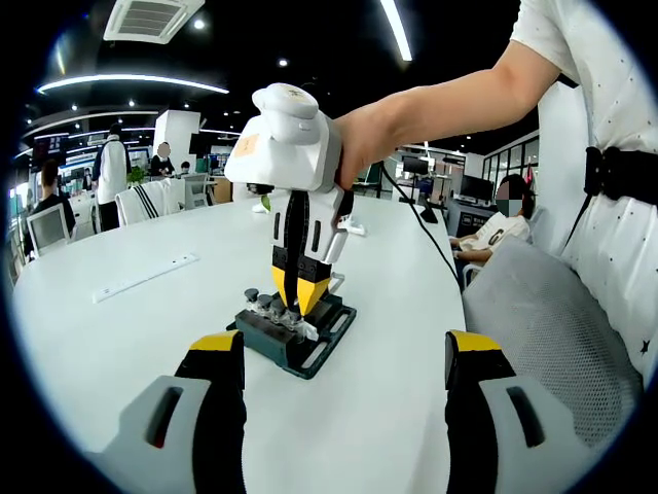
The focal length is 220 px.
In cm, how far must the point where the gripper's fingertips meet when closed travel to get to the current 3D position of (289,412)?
12.5

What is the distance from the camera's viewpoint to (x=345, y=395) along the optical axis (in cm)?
18.6

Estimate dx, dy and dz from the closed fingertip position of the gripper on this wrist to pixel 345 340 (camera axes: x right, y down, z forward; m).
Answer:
(0.004, 0.073, 0.155)

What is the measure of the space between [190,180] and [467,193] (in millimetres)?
3992

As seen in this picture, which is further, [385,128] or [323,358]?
[323,358]

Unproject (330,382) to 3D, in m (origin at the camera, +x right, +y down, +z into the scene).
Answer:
(-0.010, 0.153, 0.202)

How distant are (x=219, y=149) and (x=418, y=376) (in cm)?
693.4

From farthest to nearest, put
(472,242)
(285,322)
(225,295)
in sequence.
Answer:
(472,242)
(225,295)
(285,322)

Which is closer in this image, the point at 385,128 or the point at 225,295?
the point at 385,128

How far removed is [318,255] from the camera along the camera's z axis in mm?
193

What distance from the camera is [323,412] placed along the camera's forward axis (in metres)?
0.16

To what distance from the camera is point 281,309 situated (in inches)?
8.86

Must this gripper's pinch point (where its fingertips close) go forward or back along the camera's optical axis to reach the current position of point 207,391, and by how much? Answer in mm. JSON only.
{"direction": "back", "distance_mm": 65}

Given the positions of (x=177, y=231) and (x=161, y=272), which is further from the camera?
(x=177, y=231)

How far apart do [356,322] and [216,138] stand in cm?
679.6

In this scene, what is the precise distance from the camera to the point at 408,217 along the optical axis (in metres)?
1.19

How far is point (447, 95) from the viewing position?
15.3 cm

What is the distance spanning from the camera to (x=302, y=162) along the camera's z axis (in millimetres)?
147

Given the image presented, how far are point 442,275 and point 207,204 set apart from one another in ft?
10.51

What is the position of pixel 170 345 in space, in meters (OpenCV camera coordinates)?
(-0.223, 0.135, 0.195)

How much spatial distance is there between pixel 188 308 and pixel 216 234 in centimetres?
40.4

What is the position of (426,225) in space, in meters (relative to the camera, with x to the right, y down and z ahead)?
(0.406, -0.076, 0.968)

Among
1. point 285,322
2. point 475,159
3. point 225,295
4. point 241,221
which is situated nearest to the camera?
point 285,322

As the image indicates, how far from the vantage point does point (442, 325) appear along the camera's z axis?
0.31 m

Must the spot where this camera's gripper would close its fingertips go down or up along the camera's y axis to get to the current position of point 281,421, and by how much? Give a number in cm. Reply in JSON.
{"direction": "down", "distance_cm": 10.9}

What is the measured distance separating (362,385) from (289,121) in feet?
0.84

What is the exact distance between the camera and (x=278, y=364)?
21.4 centimetres
